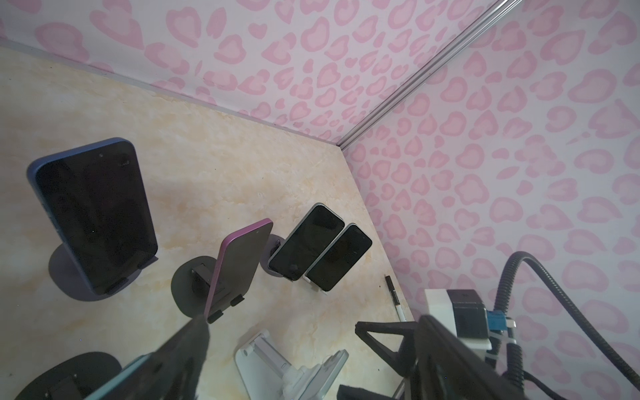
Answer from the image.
**If the gripper was sweeping leftward in the camera view to line up with the close phone located at <350, 246> and stopped now, which describes its error, stopped short or overshot?**
Overshot

**Which way, right or left, should a helper shove the close phone located at <350, 246>, as seen by the camera, so the gap between it and the gripper grows?**
Right

